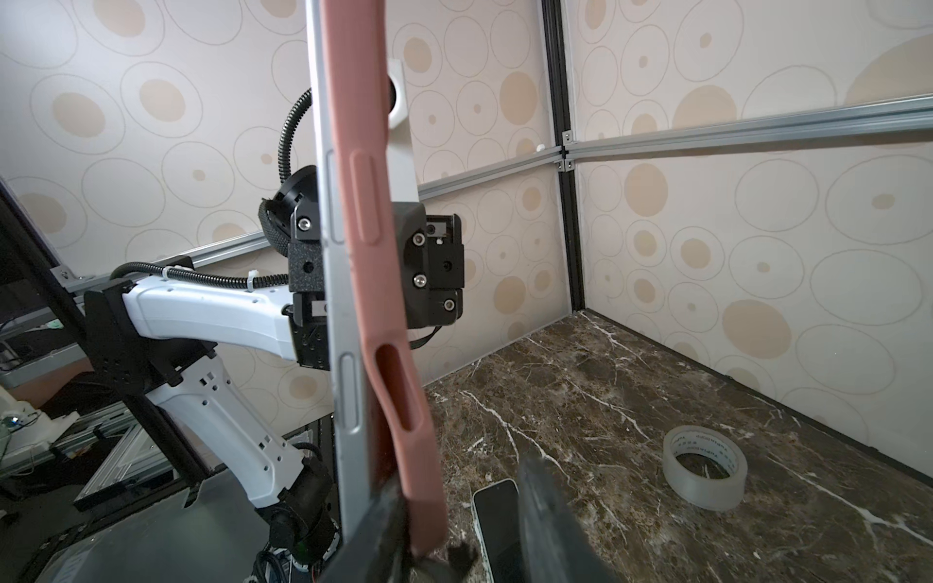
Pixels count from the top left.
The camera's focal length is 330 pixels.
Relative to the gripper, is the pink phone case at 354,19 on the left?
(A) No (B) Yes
B
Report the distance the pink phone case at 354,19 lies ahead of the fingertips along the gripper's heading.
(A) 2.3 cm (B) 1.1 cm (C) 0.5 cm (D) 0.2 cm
A
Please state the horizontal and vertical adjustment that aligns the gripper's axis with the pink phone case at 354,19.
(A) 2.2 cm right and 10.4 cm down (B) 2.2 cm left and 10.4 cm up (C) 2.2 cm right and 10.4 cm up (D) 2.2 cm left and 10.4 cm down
B
